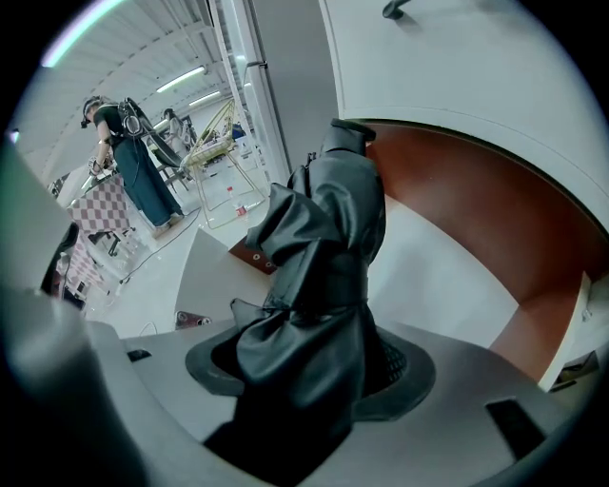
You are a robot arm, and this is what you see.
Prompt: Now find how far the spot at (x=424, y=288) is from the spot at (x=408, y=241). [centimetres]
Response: approx. 7.0 centimetres

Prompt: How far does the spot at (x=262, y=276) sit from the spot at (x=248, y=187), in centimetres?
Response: approx. 131.4 centimetres

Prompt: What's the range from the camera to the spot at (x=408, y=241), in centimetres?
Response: approx. 17.9 centimetres

